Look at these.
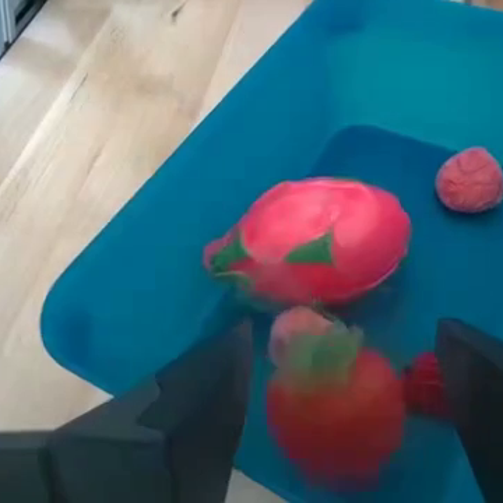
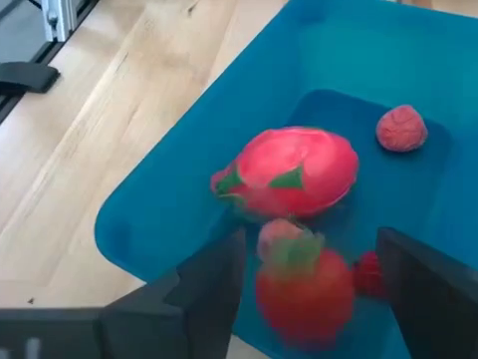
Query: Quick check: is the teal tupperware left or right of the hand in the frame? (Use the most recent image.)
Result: right
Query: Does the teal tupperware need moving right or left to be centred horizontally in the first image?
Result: left
